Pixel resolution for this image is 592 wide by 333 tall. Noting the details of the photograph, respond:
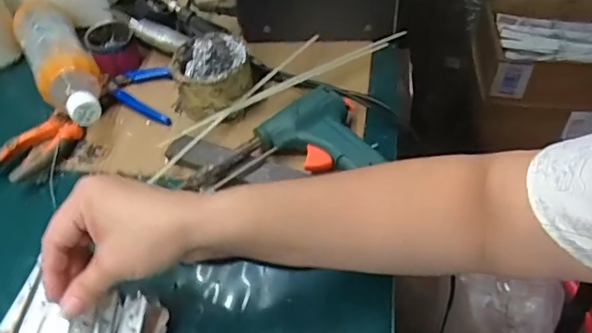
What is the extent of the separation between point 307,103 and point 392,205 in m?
0.177

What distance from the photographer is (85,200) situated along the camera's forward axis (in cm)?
34.3

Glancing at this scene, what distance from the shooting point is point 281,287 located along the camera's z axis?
0.440 meters

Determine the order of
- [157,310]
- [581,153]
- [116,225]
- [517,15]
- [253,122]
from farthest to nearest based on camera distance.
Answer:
[517,15], [253,122], [157,310], [116,225], [581,153]

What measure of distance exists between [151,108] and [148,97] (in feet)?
0.115

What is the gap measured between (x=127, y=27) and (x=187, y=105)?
5.13 inches

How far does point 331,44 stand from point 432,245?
33.3cm

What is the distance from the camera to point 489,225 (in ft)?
1.187

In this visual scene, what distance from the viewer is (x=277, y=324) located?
0.432 metres

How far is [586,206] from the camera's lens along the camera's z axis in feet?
0.962

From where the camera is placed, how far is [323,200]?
1.163 feet

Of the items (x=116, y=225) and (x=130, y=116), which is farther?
(x=130, y=116)

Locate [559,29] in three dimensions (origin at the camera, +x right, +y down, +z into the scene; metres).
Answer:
(0.639, -0.331, 1.277)

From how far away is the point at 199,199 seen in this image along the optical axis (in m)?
0.350

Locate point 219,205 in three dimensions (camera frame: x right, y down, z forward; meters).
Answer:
(-0.050, 0.026, 0.345)

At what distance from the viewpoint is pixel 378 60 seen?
603mm

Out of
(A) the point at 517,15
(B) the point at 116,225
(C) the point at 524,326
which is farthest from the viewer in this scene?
(A) the point at 517,15

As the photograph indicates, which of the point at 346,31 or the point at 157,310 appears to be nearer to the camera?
the point at 157,310

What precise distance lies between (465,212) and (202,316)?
0.229 metres

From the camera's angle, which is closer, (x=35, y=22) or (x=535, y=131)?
(x=35, y=22)

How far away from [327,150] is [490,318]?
429 mm

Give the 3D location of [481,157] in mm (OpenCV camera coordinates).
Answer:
(138, -6, 390)

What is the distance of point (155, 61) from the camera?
642 mm
